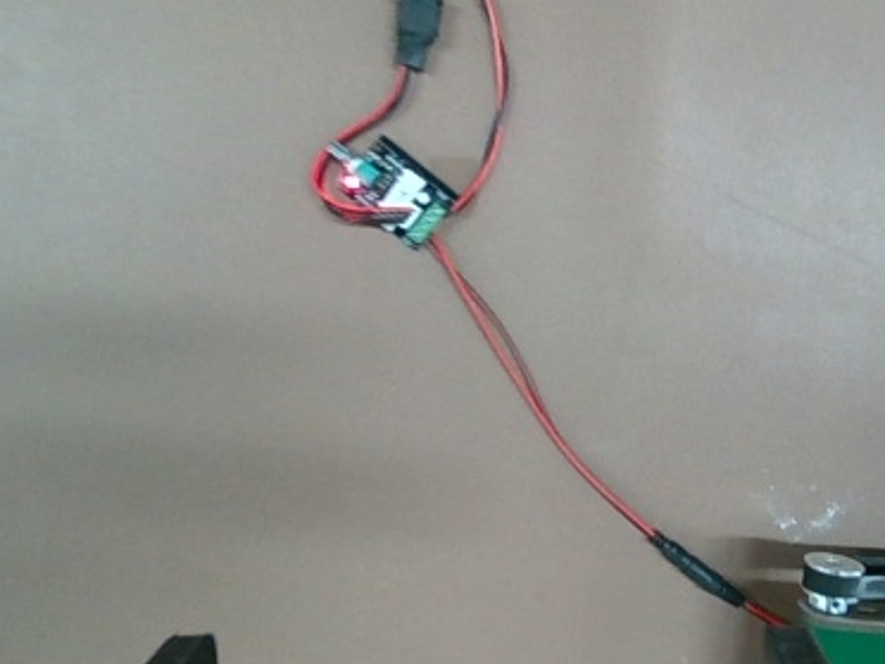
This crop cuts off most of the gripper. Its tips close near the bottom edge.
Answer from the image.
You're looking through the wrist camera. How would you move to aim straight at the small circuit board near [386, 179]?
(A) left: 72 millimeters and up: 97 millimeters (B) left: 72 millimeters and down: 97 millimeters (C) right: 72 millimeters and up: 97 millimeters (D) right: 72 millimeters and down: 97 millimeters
A
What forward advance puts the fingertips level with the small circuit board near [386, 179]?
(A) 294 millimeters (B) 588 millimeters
A
